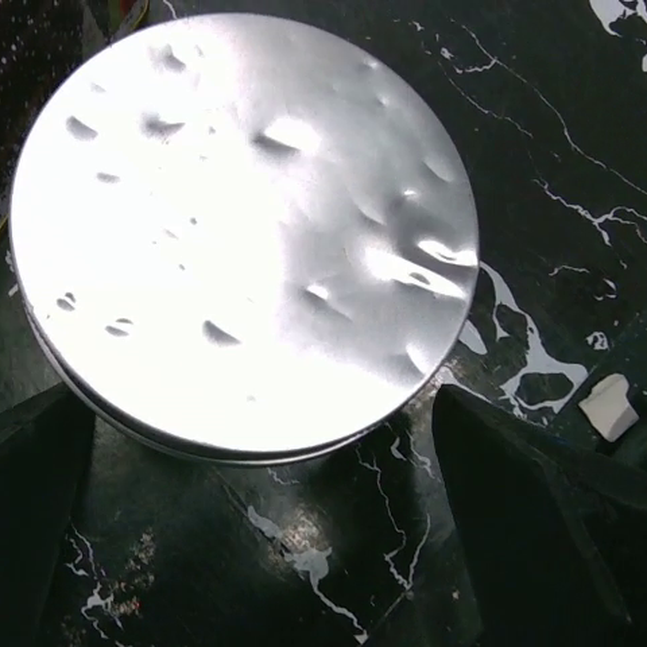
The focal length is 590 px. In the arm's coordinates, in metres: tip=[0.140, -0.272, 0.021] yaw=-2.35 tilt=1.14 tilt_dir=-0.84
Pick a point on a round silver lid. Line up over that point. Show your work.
Round silver lid: pixel (244, 214)
Spot straight below the gripper: (259, 398)
Error right in the picture ≈ -0.010 m
Error up in the picture ≈ 0.023 m
Picture right, in the arm's axes = (cos(yaw), sin(yaw)) = (cos(-2.35), sin(-2.35)) = (-0.703, -0.711)
Picture up, in the arm's axes = (-sin(yaw), cos(yaw)) = (0.711, -0.703)
Move = error right * picture right + error up * picture up = -0.010 * (-0.703, -0.711) + 0.023 * (0.711, -0.703) = (0.023, -0.009) m
Goal = tip + move = (0.140, -0.272) + (0.023, -0.009) = (0.163, -0.281) m
Length of the move = sqrt(0.023^2 + (-0.009)^2) = 0.025 m
Already lined up (within 0.02 m)? 0.025 >= 0.02, so no
